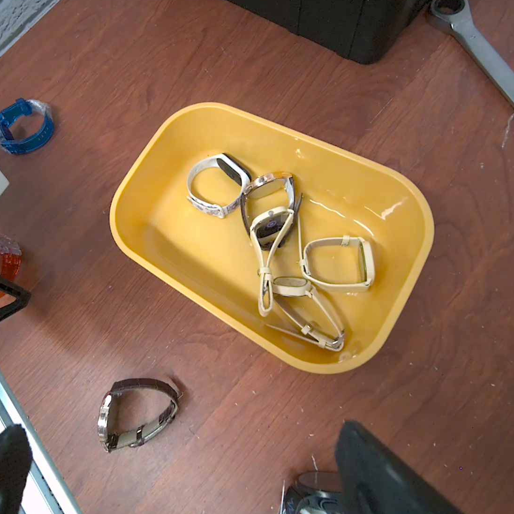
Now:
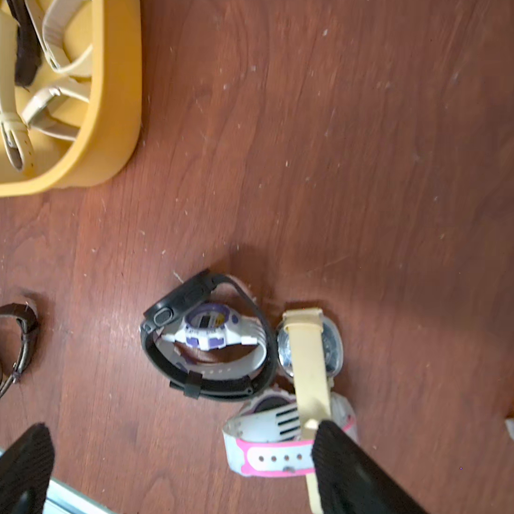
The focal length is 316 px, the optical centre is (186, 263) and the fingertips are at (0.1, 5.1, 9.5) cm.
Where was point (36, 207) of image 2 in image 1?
[223, 329]
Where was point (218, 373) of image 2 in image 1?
out of view
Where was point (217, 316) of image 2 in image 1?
out of view
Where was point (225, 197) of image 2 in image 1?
[379, 433]
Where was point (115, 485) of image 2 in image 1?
out of view
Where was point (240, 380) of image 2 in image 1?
out of view
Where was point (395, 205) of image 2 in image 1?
out of view
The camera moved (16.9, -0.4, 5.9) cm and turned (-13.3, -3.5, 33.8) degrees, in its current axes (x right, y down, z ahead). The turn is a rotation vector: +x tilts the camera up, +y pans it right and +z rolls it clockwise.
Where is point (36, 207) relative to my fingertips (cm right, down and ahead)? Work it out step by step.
Match in image 1: (223, 329)
Lens distortion: small
Corrected for the turn = (223, 329) rotated by (13.3, 3.5, -33.8) degrees = (251, 222)
Parallax in x = 251 - 36 = 215 px
Pixels from centre = 251 - 186 = 65 px
Depth = (focal length × move right - pixels from centre × move ahead) / parallax = (316 × 16.9 - 65 × 5.9) / 215 = (5340.4 - 383.5) / 215 = 4956.9 / 215 = 23.1 cm
Right of the camera ≈ -11.0 cm
Down from the camera ≈ -3.8 cm
From the fingertips = (right, down, depth) - fingertips = (-11.0, -3.8, 23.1) - (0.1, 5.1, 9.5) = (-11.1, -8.9, 13.6) cm
If I closed now, would that point be between the fingertips? no
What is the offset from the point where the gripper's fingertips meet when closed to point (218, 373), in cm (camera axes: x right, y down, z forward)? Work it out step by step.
Match in image 1: out of view, so can't triangulate
Estimated depth ≈ 18.8 cm
Right of the camera ≈ 1.9 cm
Down from the camera ≈ 6.1 cm
From the fingertips = (right, down, depth) - fingertips = (1.9, 6.1, 18.8) - (0.1, 5.1, 9.5) = (1.8, 1.0, 9.3) cm
If I closed now, would that point be between the fingertips? no
